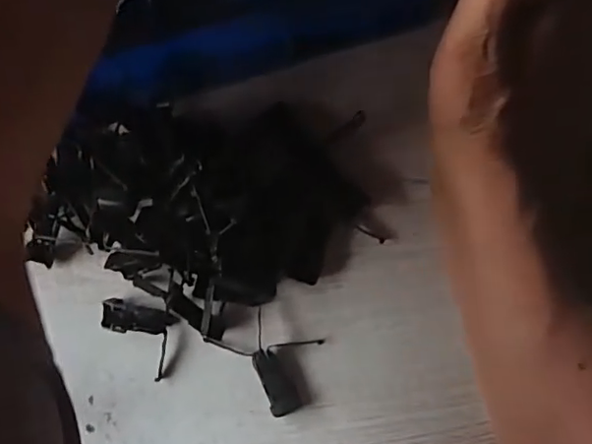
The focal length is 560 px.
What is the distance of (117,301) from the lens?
37.7cm

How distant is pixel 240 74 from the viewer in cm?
36.8

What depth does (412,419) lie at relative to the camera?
0.37m

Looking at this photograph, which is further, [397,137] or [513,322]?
[397,137]

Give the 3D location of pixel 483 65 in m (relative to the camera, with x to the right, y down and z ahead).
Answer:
(0.087, -0.072, 0.289)

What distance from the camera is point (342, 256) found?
377mm

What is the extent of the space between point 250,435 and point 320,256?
5.26 inches

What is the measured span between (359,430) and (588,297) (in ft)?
0.55

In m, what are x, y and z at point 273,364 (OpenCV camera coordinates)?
(-0.016, 0.098, 0.373)

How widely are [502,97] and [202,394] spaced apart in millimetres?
259

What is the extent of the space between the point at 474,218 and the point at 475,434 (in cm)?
14.7

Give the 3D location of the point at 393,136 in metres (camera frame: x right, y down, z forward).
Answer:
(0.060, -0.053, 0.379)

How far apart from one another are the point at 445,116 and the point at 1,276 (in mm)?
228

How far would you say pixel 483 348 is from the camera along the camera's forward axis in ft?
1.10

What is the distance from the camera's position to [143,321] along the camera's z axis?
0.37 m

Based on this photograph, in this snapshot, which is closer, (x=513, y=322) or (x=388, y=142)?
(x=513, y=322)

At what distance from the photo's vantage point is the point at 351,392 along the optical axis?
1.232 feet

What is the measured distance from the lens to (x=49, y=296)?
388mm

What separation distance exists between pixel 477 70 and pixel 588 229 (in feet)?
0.50

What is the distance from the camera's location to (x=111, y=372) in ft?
1.26
